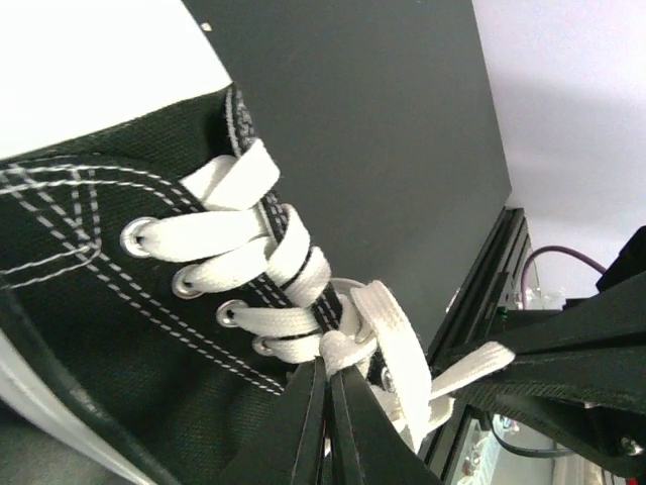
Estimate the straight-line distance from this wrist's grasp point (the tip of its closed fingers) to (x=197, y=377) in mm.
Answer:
35

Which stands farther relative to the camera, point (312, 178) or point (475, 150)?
point (475, 150)

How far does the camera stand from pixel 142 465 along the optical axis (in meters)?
0.094

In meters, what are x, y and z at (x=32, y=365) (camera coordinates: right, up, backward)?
(-0.058, -0.024, -0.079)

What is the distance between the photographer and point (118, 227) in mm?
84

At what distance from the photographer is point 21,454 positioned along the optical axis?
96 millimetres

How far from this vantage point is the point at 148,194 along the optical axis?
8.6 cm

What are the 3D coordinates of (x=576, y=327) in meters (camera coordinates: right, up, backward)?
(0.081, -0.026, -0.126)

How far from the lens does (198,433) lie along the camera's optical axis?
0.343 feet

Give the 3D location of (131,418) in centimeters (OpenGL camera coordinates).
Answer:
(-4.5, -4.0, -9.1)

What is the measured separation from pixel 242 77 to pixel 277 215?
0.095 m

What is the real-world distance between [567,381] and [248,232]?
0.104 meters

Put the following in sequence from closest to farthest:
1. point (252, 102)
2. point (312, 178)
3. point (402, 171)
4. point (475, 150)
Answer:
point (252, 102), point (312, 178), point (402, 171), point (475, 150)

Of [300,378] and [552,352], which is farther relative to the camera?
[552,352]

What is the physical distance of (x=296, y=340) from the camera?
0.365ft

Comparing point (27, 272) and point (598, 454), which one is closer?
point (27, 272)

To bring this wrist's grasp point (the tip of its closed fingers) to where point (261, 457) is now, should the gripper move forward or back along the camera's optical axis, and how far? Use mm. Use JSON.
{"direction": "back", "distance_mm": 42}

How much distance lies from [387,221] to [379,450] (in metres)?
0.215

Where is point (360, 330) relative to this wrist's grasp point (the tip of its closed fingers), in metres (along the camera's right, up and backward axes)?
(0.010, 0.009, -0.015)

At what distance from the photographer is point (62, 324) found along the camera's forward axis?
0.081m

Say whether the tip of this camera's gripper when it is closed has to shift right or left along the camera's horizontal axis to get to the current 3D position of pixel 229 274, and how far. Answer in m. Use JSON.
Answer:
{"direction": "left", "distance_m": 0.024}

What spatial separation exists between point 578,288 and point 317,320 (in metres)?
0.692

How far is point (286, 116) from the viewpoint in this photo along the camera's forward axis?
191 millimetres

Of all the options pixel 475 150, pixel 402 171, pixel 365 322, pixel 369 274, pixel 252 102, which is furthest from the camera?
pixel 475 150

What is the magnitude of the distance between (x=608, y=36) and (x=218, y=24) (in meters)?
0.557

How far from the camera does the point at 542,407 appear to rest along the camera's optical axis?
0.141 m

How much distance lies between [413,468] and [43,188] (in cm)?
7.8
